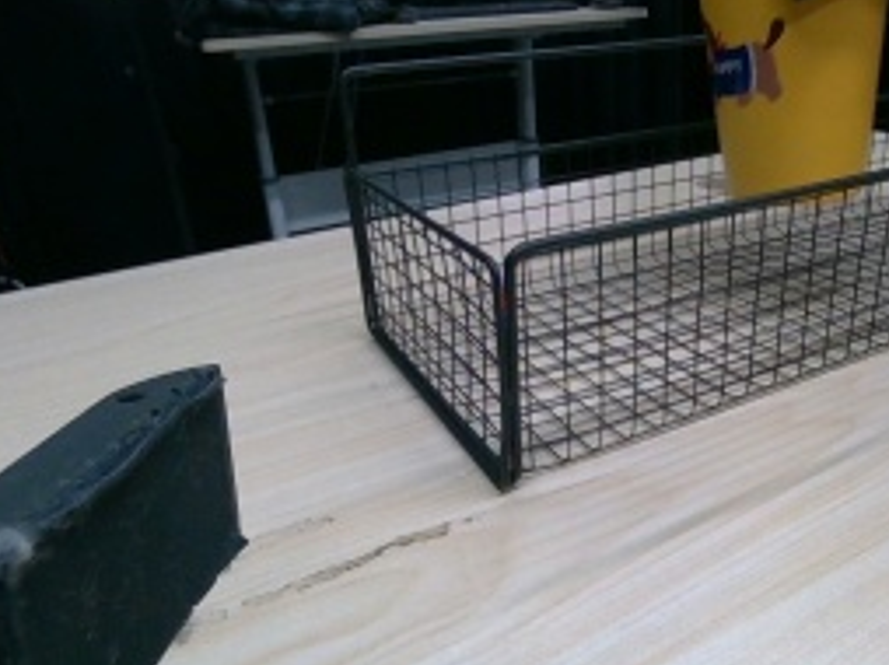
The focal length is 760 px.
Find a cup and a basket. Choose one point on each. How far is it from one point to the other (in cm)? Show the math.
Cup: pixel (796, 50), depth ≈ 30.3 cm
Basket: pixel (600, 299), depth ≈ 37.5 cm
Difference in the image plane ≈ 12.0 cm
Depth difference = 37.5 − 30.3 = 7.2 cm
Distance = √(difference in the image plane² + depth difference²) = √(12.0² + 7.2²) = 14.0 cm
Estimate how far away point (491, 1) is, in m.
2.046
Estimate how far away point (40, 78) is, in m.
1.495
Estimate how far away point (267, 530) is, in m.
0.225
